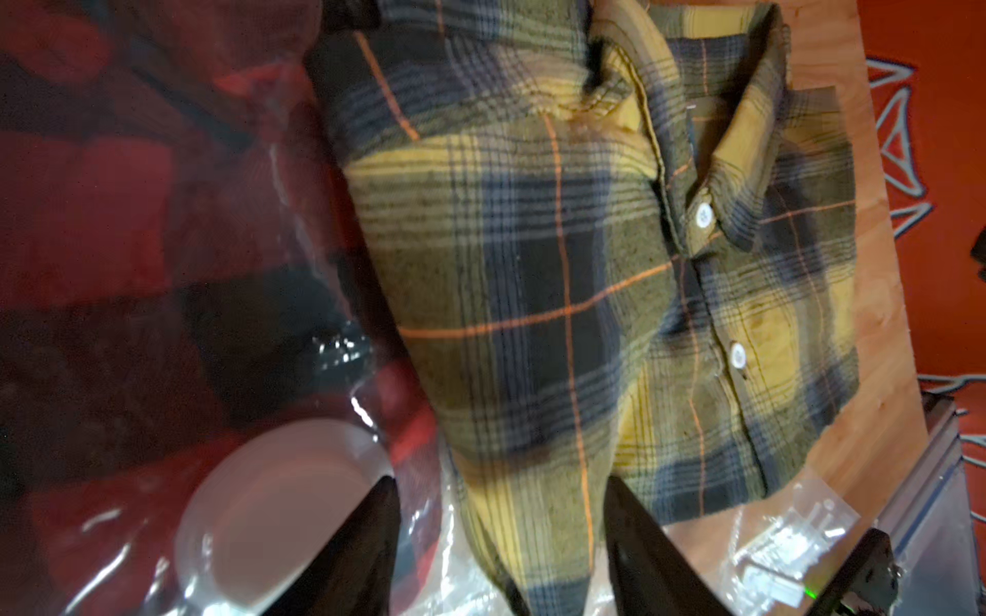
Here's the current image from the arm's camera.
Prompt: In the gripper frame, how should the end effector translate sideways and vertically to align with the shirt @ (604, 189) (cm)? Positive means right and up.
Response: (3.8, 6.5)

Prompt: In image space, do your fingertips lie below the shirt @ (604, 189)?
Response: yes

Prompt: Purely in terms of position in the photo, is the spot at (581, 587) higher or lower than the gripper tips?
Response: lower

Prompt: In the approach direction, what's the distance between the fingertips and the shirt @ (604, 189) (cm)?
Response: 6.4

